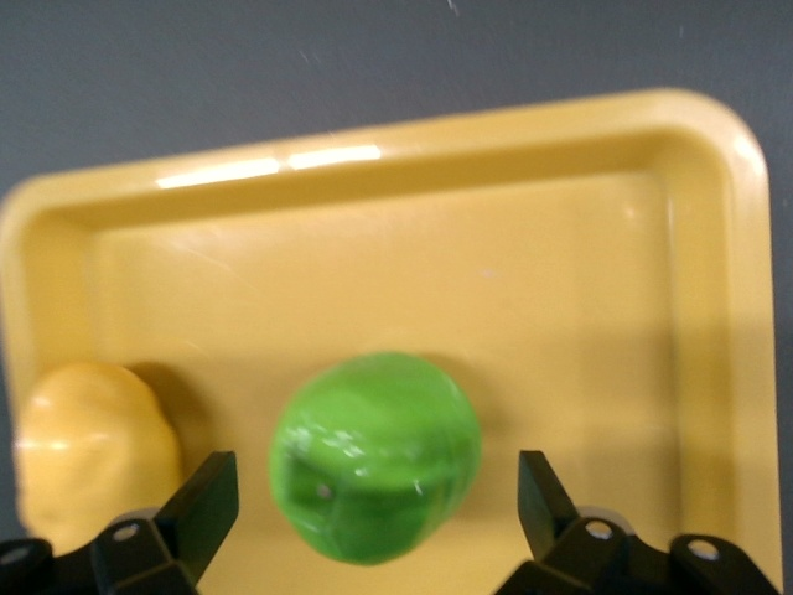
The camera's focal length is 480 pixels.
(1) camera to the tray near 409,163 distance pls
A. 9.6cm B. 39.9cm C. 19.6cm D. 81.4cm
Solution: C
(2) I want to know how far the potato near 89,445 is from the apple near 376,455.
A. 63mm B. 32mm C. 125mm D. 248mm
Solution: C
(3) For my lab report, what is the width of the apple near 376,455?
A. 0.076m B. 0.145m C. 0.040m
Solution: A
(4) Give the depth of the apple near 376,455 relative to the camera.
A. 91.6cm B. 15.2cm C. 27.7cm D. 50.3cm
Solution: B
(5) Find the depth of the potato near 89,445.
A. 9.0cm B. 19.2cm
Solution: B
